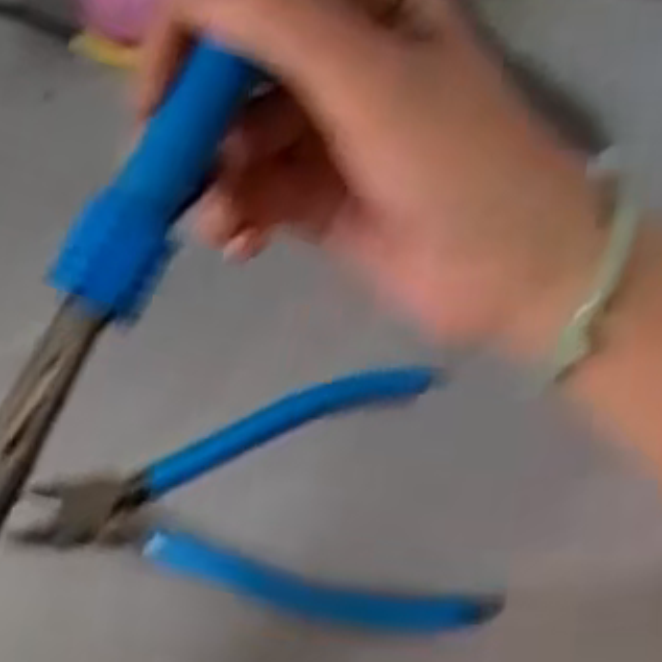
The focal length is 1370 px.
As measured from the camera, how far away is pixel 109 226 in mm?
325

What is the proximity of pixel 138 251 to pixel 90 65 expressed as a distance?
0.296 metres

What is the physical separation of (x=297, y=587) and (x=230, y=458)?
0.053m

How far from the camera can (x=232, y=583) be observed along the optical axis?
43.4cm

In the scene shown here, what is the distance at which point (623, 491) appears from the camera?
47.0cm

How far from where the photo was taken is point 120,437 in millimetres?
506

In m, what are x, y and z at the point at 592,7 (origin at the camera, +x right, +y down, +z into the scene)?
(0.117, -0.146, 0.635)

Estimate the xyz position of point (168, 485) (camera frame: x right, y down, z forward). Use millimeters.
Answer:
(-54, 51, 451)

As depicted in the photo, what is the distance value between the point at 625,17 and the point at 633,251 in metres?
0.317

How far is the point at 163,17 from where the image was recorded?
0.320 metres

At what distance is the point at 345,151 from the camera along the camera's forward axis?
1.125ft

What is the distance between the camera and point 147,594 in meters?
0.435

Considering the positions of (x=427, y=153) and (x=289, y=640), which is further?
(x=289, y=640)

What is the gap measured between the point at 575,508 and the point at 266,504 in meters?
0.106

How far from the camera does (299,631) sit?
42.9cm

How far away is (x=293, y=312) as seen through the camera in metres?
0.490

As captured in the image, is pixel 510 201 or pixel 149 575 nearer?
pixel 510 201

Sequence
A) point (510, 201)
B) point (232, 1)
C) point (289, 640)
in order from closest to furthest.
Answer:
point (232, 1) < point (510, 201) < point (289, 640)

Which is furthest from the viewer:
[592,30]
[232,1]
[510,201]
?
[592,30]

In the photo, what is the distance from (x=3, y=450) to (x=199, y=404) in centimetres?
18.1

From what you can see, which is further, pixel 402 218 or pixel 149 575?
pixel 149 575

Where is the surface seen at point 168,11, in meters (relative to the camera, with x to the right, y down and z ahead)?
(-0.038, -0.074, 0.319)

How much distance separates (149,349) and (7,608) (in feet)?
0.356
